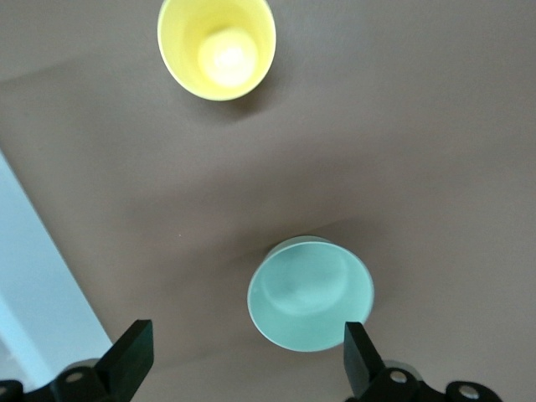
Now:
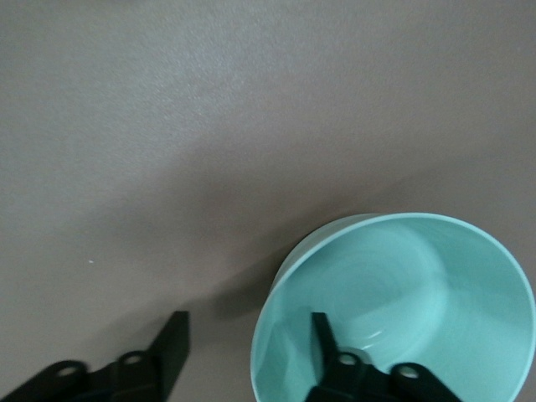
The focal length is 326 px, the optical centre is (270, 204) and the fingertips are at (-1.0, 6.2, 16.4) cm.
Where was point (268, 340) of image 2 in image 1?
[257, 285]
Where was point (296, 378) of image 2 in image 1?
[268, 307]
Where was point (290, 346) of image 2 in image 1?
[266, 291]
